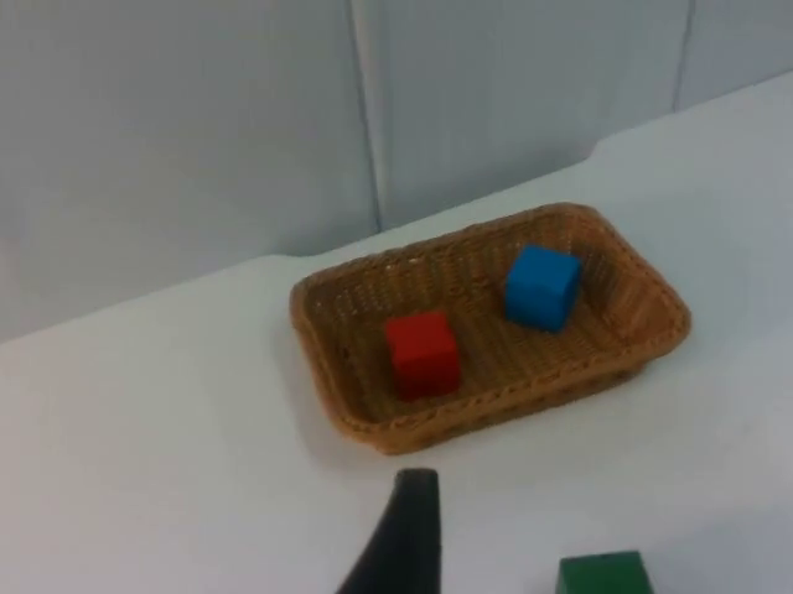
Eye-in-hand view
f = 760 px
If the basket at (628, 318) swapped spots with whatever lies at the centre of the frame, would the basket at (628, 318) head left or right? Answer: Left.
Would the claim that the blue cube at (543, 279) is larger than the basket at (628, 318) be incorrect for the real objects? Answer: Yes.
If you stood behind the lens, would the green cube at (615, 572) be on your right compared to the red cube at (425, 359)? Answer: Yes.
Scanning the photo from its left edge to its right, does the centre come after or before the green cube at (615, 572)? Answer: Before.
